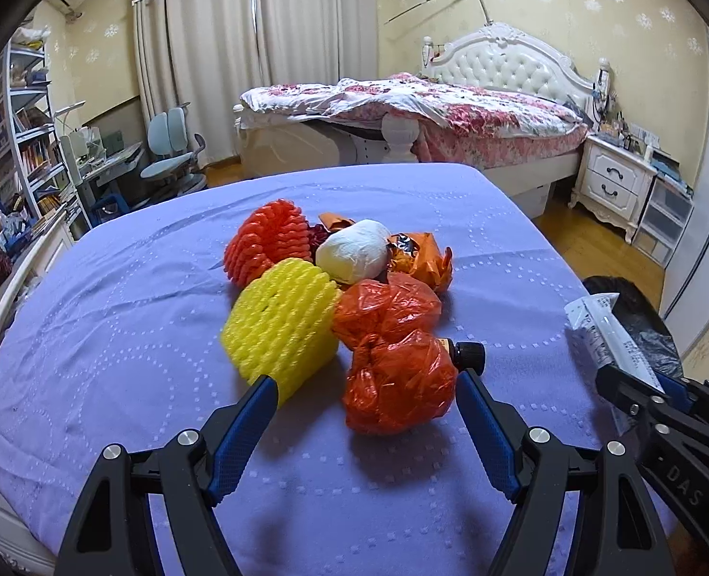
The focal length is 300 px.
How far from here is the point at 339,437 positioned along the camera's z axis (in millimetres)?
137

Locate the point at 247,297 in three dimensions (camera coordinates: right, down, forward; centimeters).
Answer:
(-5.7, 0.5, 15.0)

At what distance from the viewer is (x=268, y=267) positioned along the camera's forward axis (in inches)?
7.27

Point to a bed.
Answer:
[434,109]

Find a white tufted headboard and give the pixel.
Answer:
[510,61]

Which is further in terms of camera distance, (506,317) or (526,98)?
(526,98)

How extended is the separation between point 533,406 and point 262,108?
1670 mm

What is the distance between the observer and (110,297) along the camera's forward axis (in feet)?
0.786

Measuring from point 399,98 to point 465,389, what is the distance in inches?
26.34

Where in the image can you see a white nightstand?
[616, 181]

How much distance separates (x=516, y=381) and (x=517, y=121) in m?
1.126

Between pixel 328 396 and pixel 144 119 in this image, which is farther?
pixel 144 119

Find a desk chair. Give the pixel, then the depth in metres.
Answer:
(172, 157), 1.952 metres

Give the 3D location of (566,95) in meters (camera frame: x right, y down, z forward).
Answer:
(1.528, -1.447, 1.374)

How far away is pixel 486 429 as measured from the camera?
0.080 metres

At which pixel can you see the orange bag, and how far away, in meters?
[400,387], 0.110 meters

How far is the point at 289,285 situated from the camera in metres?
0.146

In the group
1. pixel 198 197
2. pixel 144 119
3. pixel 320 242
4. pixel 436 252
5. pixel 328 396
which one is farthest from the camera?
pixel 144 119

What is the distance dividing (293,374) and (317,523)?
75 mm

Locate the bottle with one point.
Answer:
(467, 354)

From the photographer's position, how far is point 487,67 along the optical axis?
1850mm

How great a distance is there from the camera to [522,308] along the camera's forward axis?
0.189 meters

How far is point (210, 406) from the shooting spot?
0.153 meters
